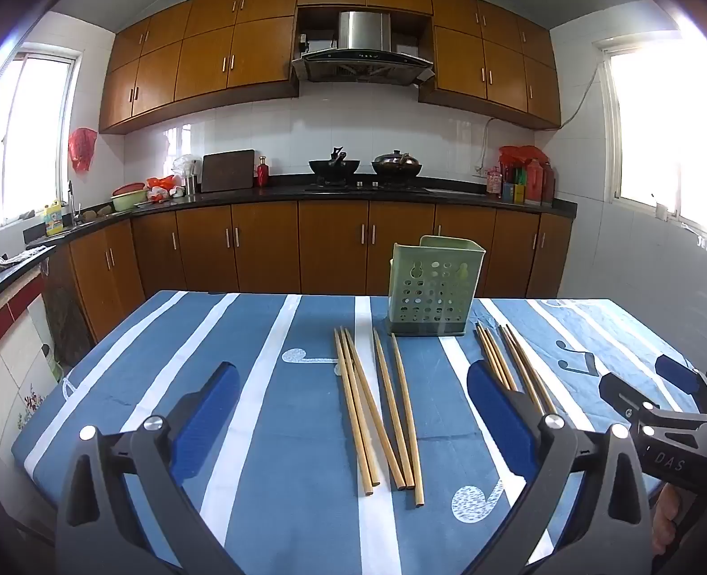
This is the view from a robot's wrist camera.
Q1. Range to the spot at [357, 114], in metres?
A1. About 1.741 metres.

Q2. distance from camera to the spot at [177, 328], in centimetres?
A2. About 40.6 centimetres.

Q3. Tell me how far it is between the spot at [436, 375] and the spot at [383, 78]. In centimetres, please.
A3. About 201.2 centimetres.

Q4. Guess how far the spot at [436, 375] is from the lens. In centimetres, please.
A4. About 33.7 centimetres.

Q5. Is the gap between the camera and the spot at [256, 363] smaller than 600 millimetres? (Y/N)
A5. Y.

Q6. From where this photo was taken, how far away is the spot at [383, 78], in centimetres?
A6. About 154.3 centimetres.

